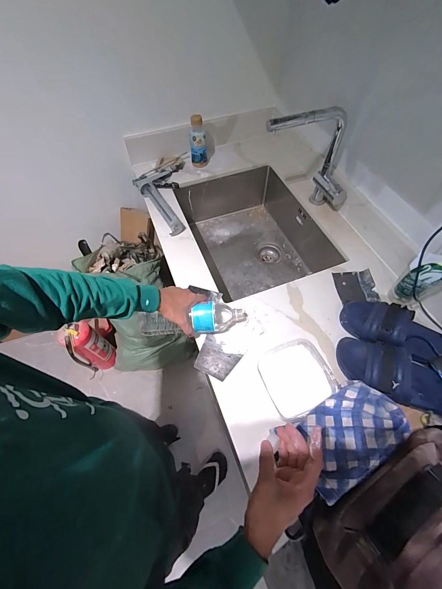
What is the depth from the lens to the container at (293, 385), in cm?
61.9
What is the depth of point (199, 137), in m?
0.97
